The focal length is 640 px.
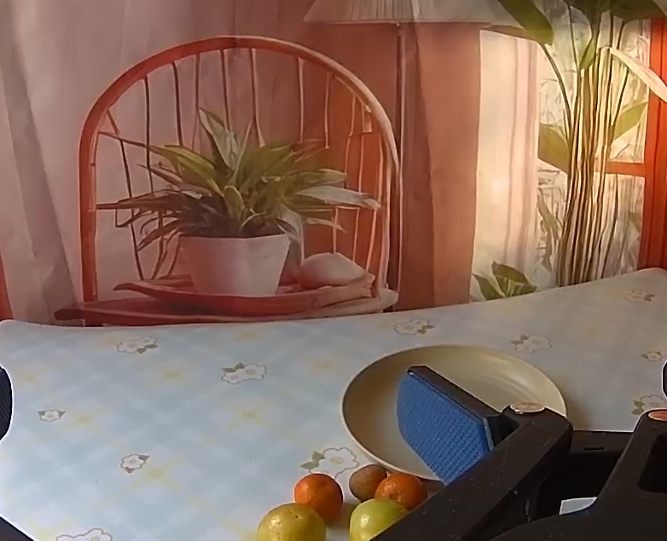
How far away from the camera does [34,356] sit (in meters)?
0.648

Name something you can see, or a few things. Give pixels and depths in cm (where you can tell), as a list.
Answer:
- lemon (289, 525): 39.0 cm
- green fruit (377, 520)
- oranges (317, 495): 43.5 cm

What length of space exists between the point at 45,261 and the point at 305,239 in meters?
0.347

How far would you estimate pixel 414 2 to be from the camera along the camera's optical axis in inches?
28.35

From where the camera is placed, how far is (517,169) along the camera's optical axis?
0.840 metres

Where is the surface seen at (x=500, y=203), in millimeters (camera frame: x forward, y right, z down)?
(857, 232, -88)

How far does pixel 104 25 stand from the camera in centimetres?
67.2

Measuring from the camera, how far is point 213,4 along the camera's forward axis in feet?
2.241

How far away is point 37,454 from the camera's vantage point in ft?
1.630

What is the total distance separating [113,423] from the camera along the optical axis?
546 mm

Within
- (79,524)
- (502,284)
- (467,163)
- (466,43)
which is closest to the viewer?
(79,524)

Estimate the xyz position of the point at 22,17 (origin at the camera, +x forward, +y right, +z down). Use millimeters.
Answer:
(648, -361, -302)

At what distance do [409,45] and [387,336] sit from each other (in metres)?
0.347

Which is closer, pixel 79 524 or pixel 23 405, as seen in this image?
pixel 79 524

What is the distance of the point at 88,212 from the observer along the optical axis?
0.769m

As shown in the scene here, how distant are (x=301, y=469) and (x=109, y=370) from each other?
0.252 meters

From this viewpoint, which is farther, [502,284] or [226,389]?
[502,284]

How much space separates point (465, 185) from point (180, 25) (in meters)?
0.419
